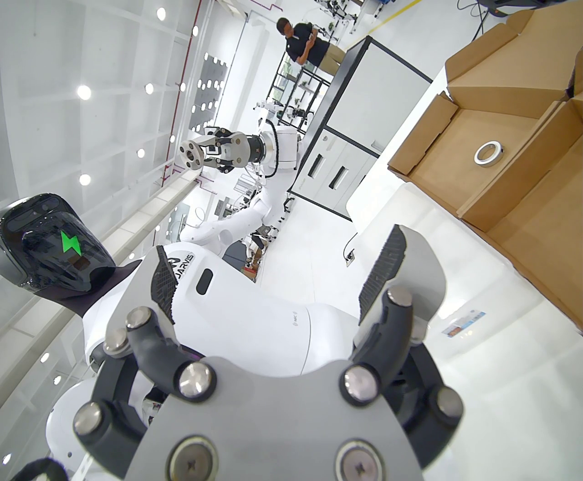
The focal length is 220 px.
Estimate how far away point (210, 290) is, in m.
0.45
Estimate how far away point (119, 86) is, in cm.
439.7
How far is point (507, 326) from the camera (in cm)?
27.8
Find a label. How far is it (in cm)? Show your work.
Location: (462, 323)
Opposite edges: (445, 334), (479, 311)
Size in the image = sqrt((479 - 445)^2 + (334 - 311)^2) = 41 px
True size ≈ 6.7 cm
Distance from the camera = focal length * true size / size in the image = 220 * 6.7 / 41 = 36.0 cm
